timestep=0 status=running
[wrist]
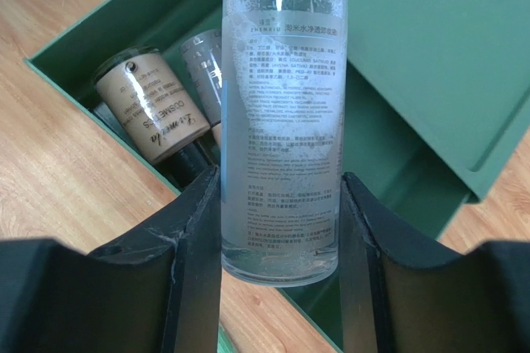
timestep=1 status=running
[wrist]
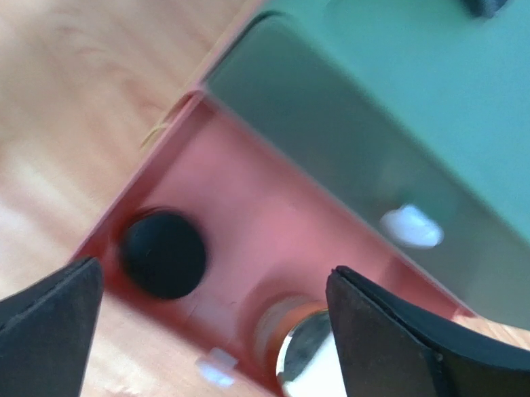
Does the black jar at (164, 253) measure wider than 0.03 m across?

yes

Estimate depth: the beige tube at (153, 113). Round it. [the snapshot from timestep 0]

Close to 0.18 m.

